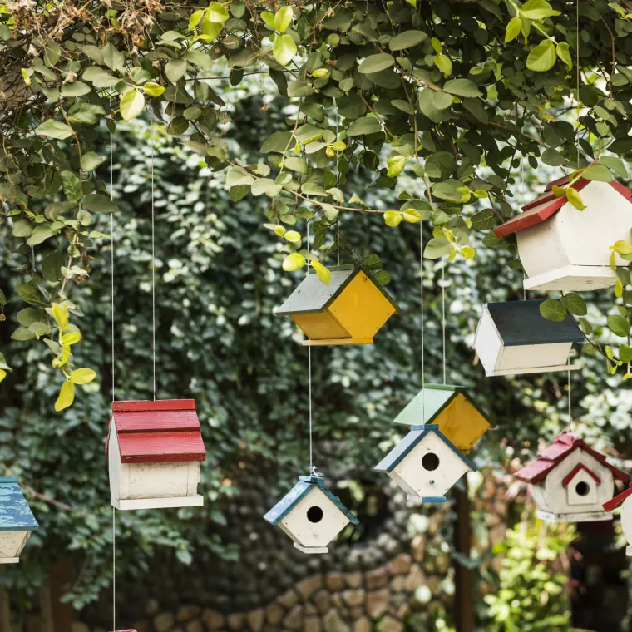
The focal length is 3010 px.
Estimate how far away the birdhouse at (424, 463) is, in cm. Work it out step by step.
Edge pixels: (456, 447), (407, 500)
Real size: about 13.9 cm
Size in the image = sqrt((456 - 407)^2 + (500 - 447)^2) = 72 px
Distance from the camera = focal length * real size / size in the image = 3010 * 13.9 / 72 = 581.1 cm
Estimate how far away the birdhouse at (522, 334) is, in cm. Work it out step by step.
Edge pixels: (474, 338), (583, 338)
Real size: about 20.9 cm
Size in the image = 583 - 474 = 109 px
Distance from the camera = focal length * real size / size in the image = 3010 * 20.9 / 109 = 577.1 cm
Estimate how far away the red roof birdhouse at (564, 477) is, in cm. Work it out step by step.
Edge pixels: (535, 458), (611, 518)
Real size: about 19.5 cm
Size in the image = sqrt((611 - 535)^2 + (518 - 458)^2) = 97 px
Distance from the camera = focal length * real size / size in the image = 3010 * 19.5 / 97 = 605.1 cm
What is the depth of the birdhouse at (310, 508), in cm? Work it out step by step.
Edge pixels: (275, 504), (327, 552)
Real size: about 13.8 cm
Size in the image = sqrt((327 - 275)^2 + (552 - 504)^2) = 71 px
Distance from the camera = focal length * real size / size in the image = 3010 * 13.8 / 71 = 585.0 cm
